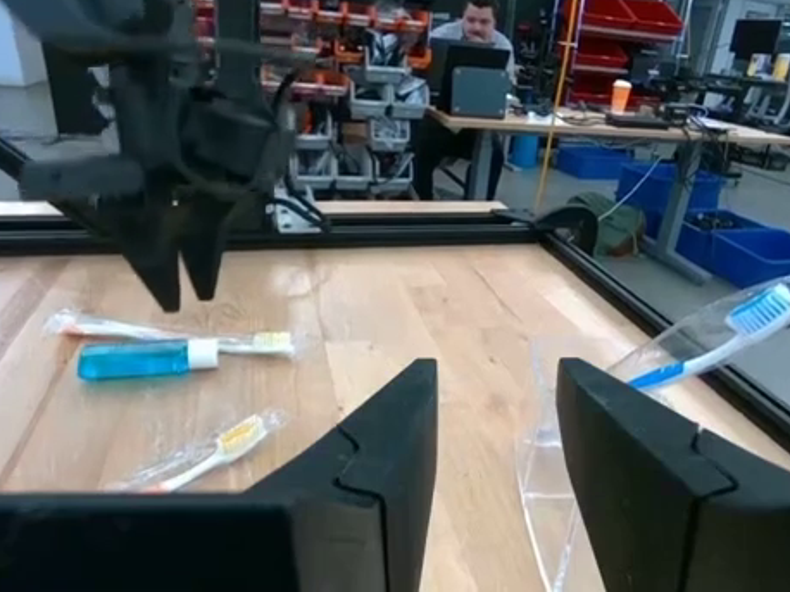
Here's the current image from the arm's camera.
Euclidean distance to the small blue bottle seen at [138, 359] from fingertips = 0.369 meters
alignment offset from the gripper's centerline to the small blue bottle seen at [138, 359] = 0.228 meters left / 0.135 meters down
